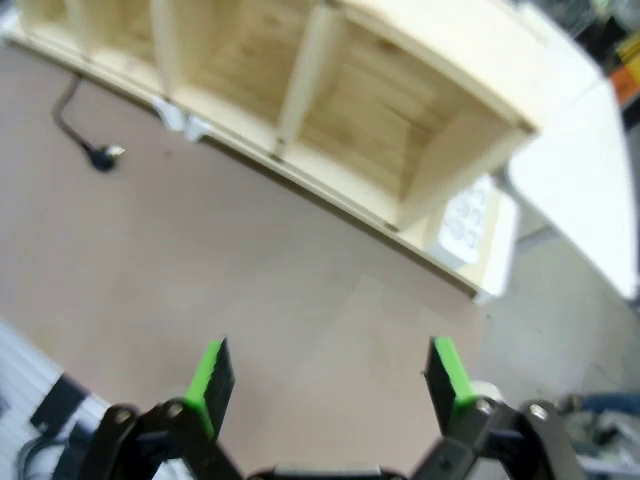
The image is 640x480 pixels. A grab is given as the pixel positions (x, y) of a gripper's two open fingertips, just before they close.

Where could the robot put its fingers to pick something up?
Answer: [[95, 176], [104, 142]]

